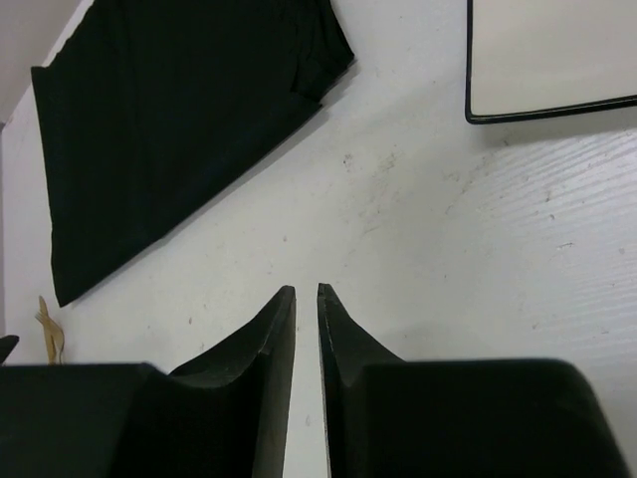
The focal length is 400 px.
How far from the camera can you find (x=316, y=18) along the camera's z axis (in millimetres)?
255

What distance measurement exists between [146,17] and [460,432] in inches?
19.05

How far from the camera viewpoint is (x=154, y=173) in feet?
1.210

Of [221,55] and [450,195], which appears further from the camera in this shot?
[221,55]

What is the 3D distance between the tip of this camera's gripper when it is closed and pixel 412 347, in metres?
0.097

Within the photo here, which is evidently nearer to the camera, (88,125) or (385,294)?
(385,294)

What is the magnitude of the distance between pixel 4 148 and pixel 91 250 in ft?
1.580

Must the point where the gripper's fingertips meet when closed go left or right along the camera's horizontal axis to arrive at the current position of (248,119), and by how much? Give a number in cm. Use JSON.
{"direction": "left", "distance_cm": 4.8}

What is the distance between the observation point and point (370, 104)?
0.246m

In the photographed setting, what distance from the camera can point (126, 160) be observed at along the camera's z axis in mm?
402

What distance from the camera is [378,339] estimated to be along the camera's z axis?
0.755ft

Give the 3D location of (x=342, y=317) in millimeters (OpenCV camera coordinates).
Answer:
(6, 20, 107)

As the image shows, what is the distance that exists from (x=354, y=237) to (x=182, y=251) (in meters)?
0.184

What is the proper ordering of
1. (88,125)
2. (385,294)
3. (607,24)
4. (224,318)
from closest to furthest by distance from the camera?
(607,24), (385,294), (224,318), (88,125)

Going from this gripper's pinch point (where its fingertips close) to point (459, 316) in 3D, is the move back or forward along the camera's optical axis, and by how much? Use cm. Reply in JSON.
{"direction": "forward", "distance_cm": 5.4}

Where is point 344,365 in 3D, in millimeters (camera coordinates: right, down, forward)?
(5, 23, 73)

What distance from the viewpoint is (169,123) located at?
0.361m

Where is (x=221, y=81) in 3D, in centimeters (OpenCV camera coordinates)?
(-8.1, -13.1, 32.0)

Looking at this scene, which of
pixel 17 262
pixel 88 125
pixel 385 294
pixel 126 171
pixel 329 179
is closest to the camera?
pixel 385 294

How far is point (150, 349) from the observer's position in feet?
1.242

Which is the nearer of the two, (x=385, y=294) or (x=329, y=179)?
(x=385, y=294)

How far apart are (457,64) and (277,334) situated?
0.616ft

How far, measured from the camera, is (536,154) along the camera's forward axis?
187 millimetres

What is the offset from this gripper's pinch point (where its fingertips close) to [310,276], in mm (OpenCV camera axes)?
(-2, 4, 117)

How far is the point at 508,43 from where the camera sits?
197mm

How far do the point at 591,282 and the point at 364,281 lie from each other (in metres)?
0.115

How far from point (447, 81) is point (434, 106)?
1.5cm
